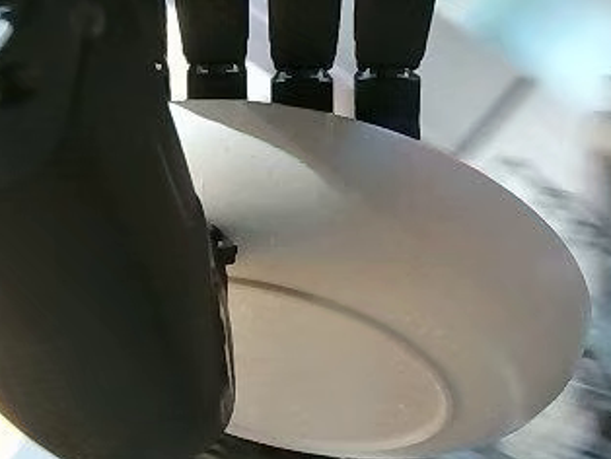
The point at 253,376 appears at a camera distance of 14.4 cm.
Looking at the point at 226,376 and the point at 446,360, the one further back is the point at 446,360.
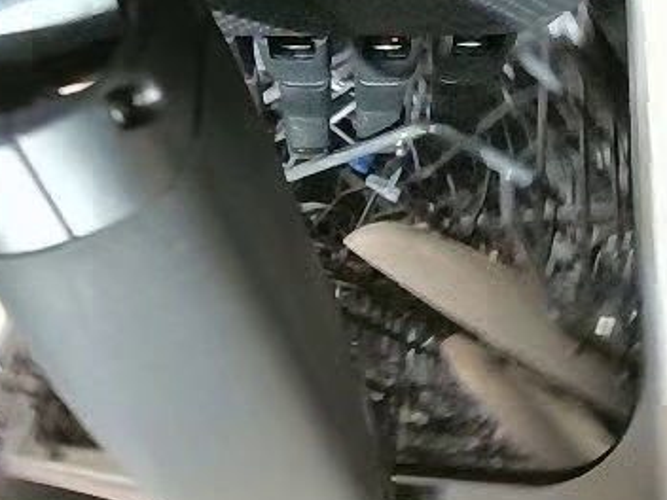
The point at 127,402 appears at a camera distance of 6.7 cm.
